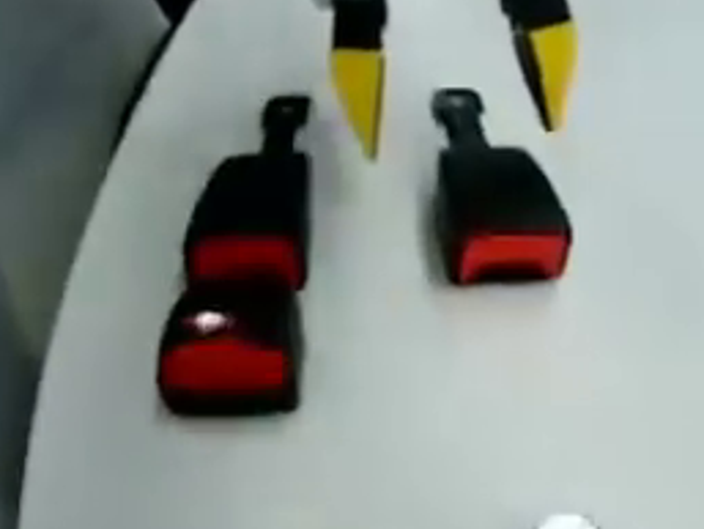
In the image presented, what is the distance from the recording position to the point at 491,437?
0.191m

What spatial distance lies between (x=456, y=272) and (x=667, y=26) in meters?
0.387

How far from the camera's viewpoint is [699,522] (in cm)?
15.9

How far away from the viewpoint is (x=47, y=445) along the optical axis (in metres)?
0.200

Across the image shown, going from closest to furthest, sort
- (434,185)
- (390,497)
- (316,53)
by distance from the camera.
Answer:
(390,497) < (434,185) < (316,53)

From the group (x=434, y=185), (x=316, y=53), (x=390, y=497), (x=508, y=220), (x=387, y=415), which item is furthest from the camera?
(x=316, y=53)

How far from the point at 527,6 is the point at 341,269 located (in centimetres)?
13.3

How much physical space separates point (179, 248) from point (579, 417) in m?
0.190

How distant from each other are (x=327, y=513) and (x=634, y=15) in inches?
19.54

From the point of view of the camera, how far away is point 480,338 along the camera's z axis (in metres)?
0.221

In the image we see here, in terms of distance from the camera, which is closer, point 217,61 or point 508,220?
point 508,220

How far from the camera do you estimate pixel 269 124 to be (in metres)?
0.322

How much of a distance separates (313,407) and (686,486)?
0.138 metres

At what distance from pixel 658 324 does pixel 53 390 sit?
256mm

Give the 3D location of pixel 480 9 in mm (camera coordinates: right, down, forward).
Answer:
(98, -215, 446)

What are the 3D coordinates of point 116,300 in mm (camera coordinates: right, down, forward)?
(-107, 14, 247)

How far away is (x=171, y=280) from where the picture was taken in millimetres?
253

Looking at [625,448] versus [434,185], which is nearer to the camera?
[625,448]

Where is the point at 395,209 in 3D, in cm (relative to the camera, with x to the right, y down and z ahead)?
(2.0, -2.6, 27.5)

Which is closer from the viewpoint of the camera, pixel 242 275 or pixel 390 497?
pixel 390 497

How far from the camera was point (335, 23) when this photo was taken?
0.700 feet

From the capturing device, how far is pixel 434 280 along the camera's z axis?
24.2 cm

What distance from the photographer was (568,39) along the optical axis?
0.208 m
